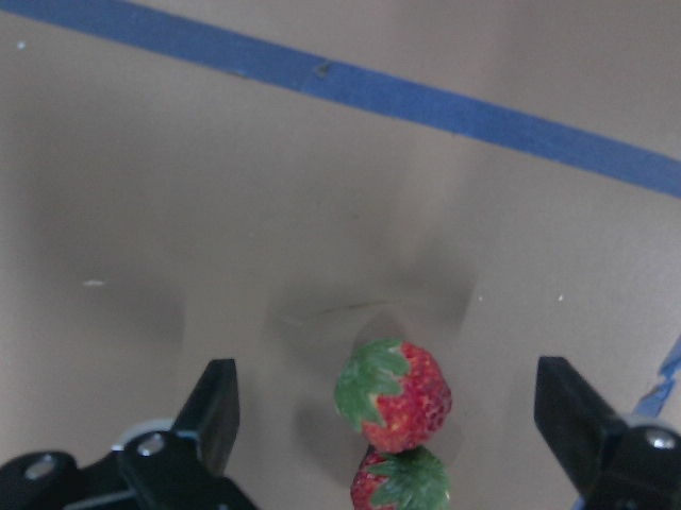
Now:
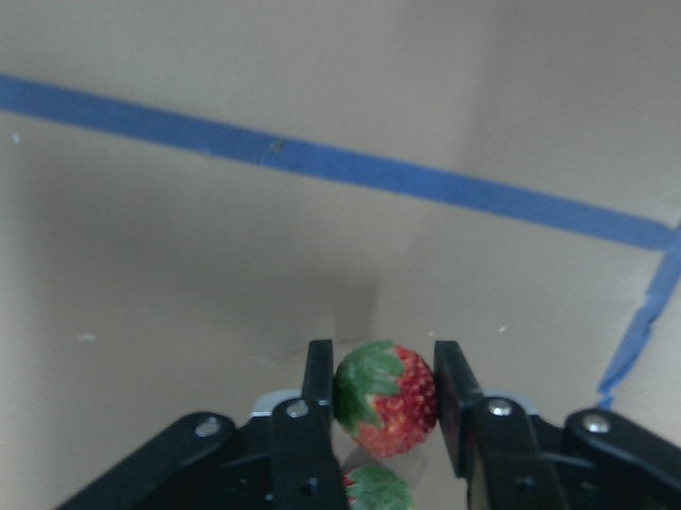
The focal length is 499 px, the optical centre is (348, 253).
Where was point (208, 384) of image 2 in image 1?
[228, 343]
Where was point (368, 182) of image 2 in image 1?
[424, 118]
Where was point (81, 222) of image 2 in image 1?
[93, 151]
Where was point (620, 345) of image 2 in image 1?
out of view
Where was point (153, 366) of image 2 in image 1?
[169, 320]
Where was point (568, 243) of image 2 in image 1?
[645, 202]
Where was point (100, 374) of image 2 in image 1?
[109, 327]
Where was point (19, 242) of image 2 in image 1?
[23, 171]
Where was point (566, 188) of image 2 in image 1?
[650, 136]
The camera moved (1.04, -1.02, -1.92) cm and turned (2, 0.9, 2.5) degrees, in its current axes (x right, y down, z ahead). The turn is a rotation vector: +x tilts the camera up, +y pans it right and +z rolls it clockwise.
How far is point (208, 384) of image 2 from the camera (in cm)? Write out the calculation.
Match in image 1: (228, 343)
Lens distortion: small
Without the rotation = (228, 343) rotated by (-2, -0.9, -2.5) degrees = (223, 367)
Shift in y = 367 - 384 = -17 px
Pixels from centre = 367 - 253 = 114 px
Depth = (focal length × move down - pixels from centre × move ahead) / shift = (499 × (-1.02) - 114 × (-1.92)) / (-17) = (-508.98 - (-218.88)) / (-17) = -290.1 / (-17) = 17.1 cm
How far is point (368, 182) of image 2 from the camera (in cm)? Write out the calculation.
Match in image 1: (424, 118)
Lens distortion: small
Without the rotation = (424, 118) rotated by (-2, -0.9, -2.5) degrees = (410, 134)
Shift in y = 134 - 182 = -48 px
Pixels from centre = 134 - 253 = -119 px
Depth = (focal length × move down - pixels from centre × move ahead) / shift = (499 × (-1.02) - (-119) × (-1.92)) / (-48) = (-508.98 - 228.48) / (-48) = -737.46 / (-48) = 15.4 cm
